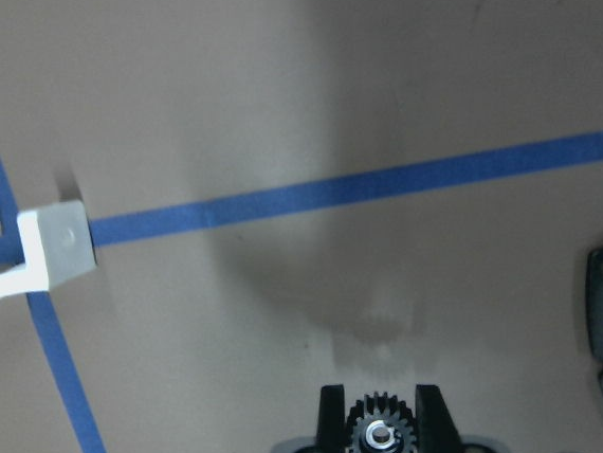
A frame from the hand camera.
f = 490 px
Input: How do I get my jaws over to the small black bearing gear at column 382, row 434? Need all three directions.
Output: Approximately 0.1 centimeters right, 0.3 centimeters down and 0.6 centimeters back.
